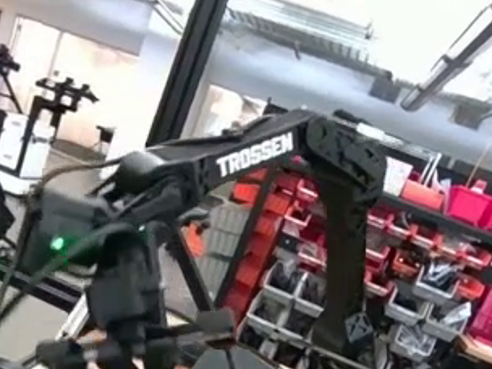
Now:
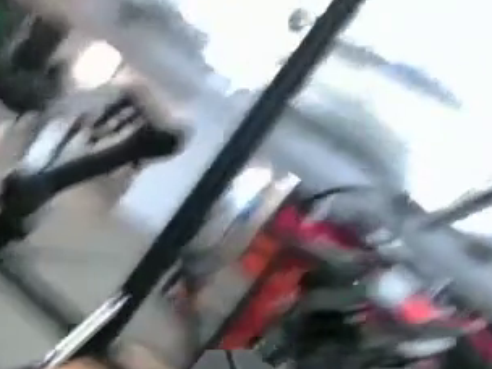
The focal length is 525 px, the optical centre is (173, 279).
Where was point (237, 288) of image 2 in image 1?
[235, 222]
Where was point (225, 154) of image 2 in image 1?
[173, 89]
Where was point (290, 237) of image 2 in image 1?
hidden
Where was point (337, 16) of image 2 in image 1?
out of view
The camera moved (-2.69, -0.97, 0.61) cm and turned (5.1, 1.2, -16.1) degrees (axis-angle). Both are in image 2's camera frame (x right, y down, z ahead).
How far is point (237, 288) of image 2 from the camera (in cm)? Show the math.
Same point in image 1: (235, 222)
Lens distortion: small
Without the rotation = (235, 222) rotated by (-5.1, -1.2, 16.1) degrees = (231, 286)
Shift in x = 231 - 237 = -6 px, too small to triangulate
Depth by eye ~ 245.6 cm
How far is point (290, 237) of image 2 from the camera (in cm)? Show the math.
Same point in image 1: hidden, so can't triangulate
Depth by eye ~ 234.7 cm
